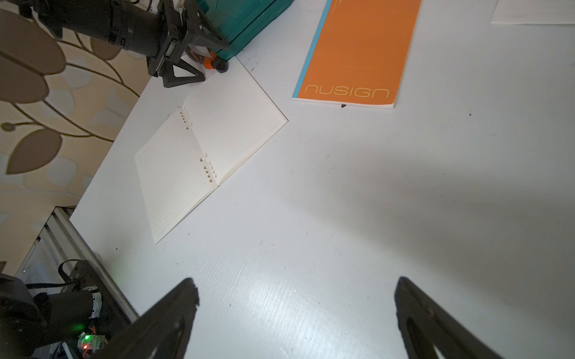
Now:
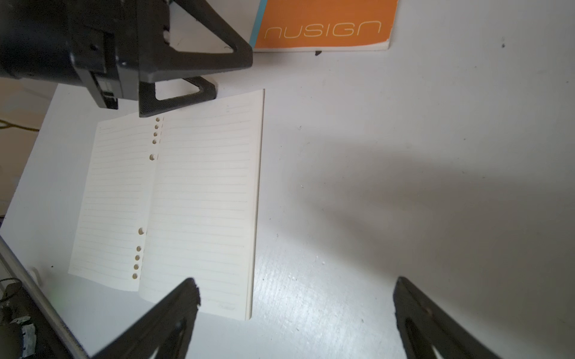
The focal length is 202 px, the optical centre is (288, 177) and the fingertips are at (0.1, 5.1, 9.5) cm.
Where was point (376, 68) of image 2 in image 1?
[384, 121]
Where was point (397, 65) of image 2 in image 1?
[399, 121]
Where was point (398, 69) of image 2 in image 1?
[399, 123]
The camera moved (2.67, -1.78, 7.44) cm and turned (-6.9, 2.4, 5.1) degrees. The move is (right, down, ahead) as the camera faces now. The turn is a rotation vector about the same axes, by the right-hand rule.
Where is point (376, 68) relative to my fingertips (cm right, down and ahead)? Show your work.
Match in image 1: (384, 121)
Lens distortion: small, but non-square pixels can throw off triangulation
Depth ≈ 18.2 cm
Right of the camera ≈ 7.9 cm
Down from the camera ≈ -9.2 cm
Offset = (right, down, depth) − fingertips = (7.9, -9.2, 18.2) − (0.1, 5.1, 9.5) = (7.8, -14.3, 8.7) cm
Would closing now pinch that exact spot? no
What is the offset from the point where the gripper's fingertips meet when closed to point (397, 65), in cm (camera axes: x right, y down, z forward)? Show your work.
Match in image 1: (399, 121)
Lens distortion: small, but non-square pixels can throw off triangulation
Depth ≈ 17.6 cm
Right of the camera ≈ 9.5 cm
Down from the camera ≈ -9.1 cm
Offset = (right, down, depth) − fingertips = (9.5, -9.1, 17.6) − (0.1, 5.1, 9.5) = (9.4, -14.2, 8.1) cm
Would closing now pinch that exact spot? no
